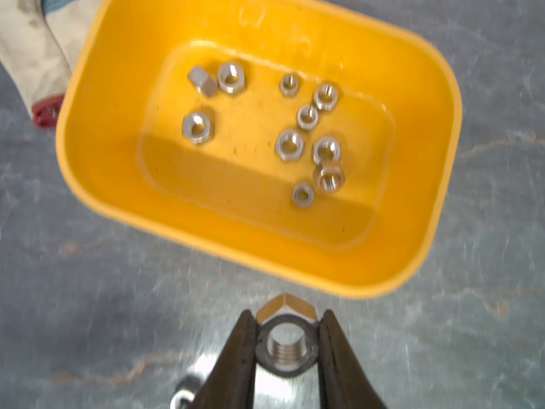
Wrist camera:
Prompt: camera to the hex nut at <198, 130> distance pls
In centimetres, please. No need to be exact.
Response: 21 centimetres

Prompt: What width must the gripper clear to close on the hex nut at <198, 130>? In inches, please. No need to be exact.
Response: 1 inch

